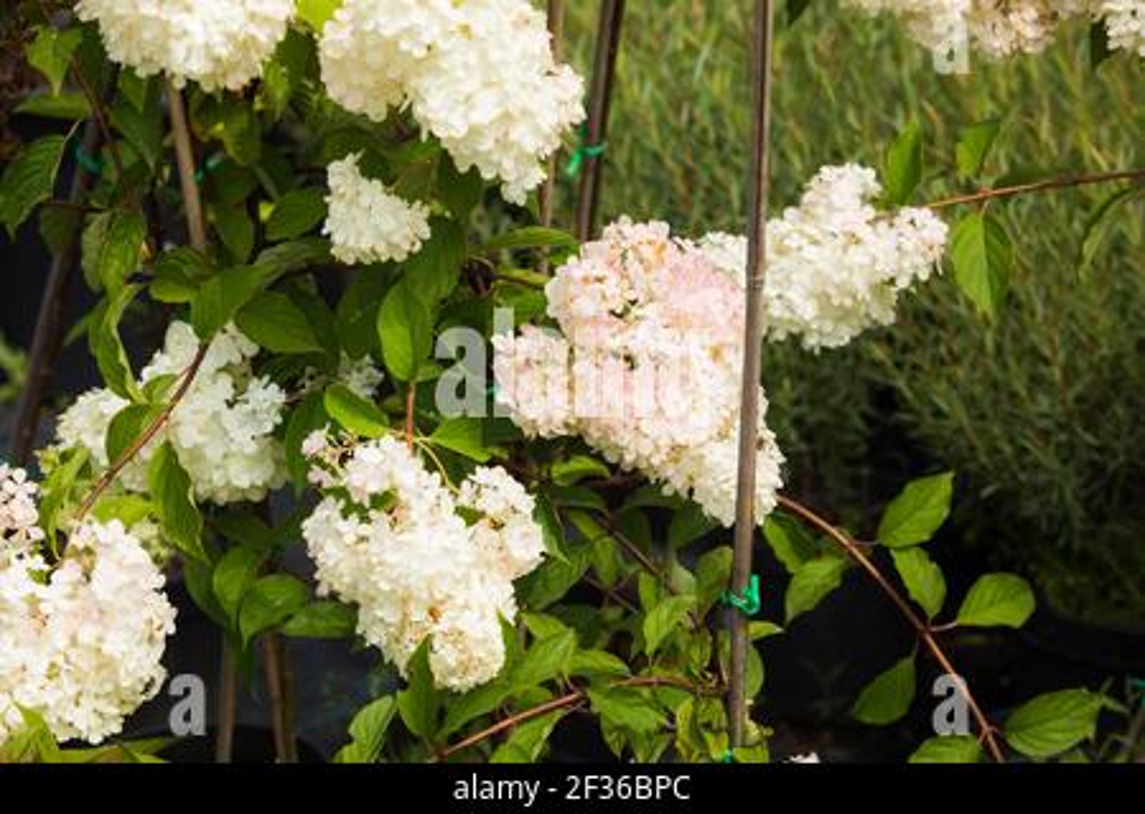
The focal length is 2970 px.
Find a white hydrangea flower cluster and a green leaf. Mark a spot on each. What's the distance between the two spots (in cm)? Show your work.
White hydrangea flower cluster: pixel (642, 367), depth ≈ 198.0 cm
Green leaf: pixel (176, 502), depth ≈ 202.8 cm
Offset in the image plane ≈ 32.9 cm
Depth offset = 202.8 - 198.0 = 4.8 cm
Straight-line distance = √(offset in the image plane² + depth offset²) = √(32.9² + 4.8²) = 33.2 cm
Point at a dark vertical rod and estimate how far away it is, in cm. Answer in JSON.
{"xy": [52, 311], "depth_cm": 236.9}
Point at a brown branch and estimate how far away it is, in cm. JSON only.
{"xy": [566, 705], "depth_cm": 206.4}
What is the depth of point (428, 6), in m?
1.887
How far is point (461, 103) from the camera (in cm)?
190.7
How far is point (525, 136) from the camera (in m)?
1.931
